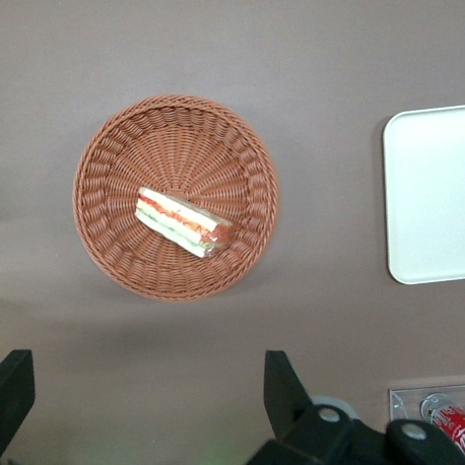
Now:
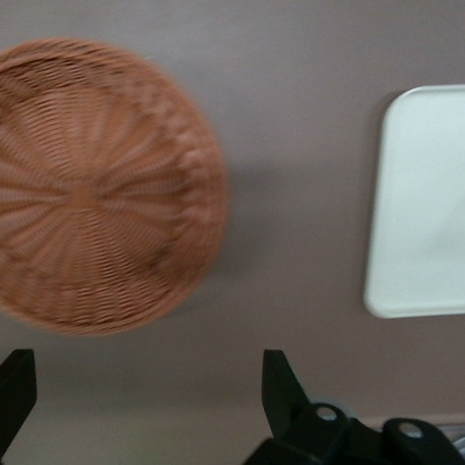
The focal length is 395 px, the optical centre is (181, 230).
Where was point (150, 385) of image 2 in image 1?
[224, 352]
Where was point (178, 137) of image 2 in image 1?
[241, 155]
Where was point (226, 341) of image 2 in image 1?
[283, 312]
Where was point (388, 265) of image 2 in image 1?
[402, 243]
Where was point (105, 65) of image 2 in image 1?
[192, 110]
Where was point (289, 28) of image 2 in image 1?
[310, 81]
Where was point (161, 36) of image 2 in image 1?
[225, 91]
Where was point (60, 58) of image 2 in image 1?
[165, 107]
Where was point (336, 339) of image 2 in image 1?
[370, 307]
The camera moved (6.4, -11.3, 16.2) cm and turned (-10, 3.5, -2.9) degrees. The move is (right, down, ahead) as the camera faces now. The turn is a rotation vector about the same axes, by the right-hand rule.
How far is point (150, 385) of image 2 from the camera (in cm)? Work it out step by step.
Match in image 1: (224, 352)
Lens distortion: small
Corrected for the turn = (224, 352) rotated by (10, -3.5, 2.9) degrees = (194, 281)
Parallax in y = 281 - 385 = -104 px
Pixels from centre = 281 - 230 = 51 px
Depth = (focal length * move down - pixels from centre * move ahead) / parallax = (395 * (-11.3) - 51 * 16.2) / (-104) = (-4463.5 - 826.2) / (-104) = -5289.7 / (-104) = 50.9 cm
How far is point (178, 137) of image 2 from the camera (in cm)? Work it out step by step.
Match in image 1: (241, 155)
Lens distortion: small
Corrected for the turn = (241, 155) rotated by (10, -3.5, 2.9) degrees = (224, 84)
Parallax in y = 84 - 137 = -53 px
Pixels from centre = 84 - 230 = -146 px
Depth = (focal length * move down - pixels from centre * move ahead) / parallax = (395 * (-11.3) - (-146) * 16.2) / (-53) = (-4463.5 - (-2365.2)) / (-53) = -2098.3 / (-53) = 39.6 cm
